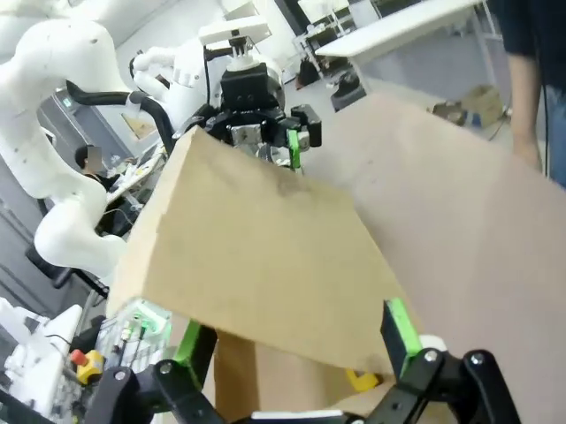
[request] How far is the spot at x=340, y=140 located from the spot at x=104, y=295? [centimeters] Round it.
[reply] 223
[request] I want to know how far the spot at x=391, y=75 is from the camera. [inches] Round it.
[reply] 125
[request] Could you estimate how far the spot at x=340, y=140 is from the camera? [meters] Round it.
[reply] 0.67
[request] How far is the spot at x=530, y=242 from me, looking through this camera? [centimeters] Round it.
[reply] 27
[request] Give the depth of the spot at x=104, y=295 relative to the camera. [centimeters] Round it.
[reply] 214
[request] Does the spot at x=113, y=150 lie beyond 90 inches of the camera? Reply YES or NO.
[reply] YES
